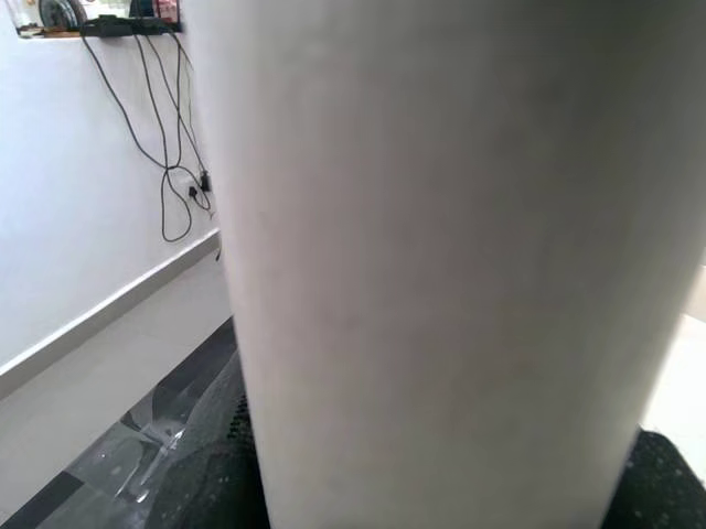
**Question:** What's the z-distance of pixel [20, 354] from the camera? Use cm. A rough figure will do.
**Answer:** 112

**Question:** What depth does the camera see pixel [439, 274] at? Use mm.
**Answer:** 45

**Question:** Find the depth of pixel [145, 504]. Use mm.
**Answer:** 190

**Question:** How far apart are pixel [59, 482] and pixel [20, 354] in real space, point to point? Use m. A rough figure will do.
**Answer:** 1.17

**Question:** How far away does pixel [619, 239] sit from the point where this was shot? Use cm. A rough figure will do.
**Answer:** 4

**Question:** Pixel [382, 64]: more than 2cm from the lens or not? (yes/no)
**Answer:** yes

